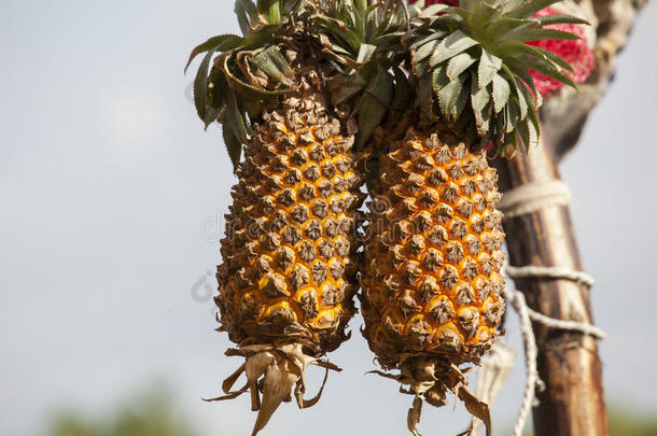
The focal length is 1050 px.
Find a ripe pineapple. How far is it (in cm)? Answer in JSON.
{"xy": [290, 244], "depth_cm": 74.3}
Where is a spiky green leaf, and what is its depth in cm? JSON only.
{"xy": [451, 47], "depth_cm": 77.8}
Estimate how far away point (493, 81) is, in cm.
78.4
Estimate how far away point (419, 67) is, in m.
0.780
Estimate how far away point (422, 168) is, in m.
0.770
